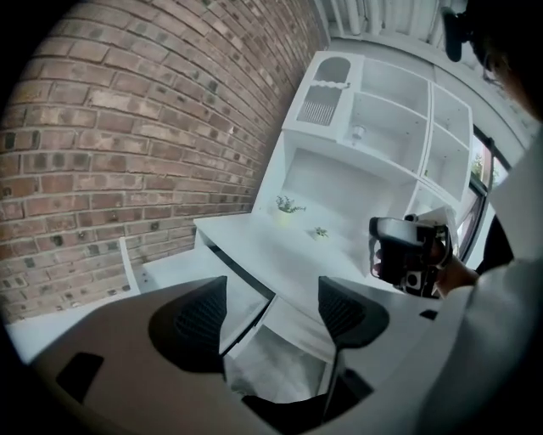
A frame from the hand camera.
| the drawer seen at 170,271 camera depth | 342 mm |
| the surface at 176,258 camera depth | 392 mm |
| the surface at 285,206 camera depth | 789 mm |
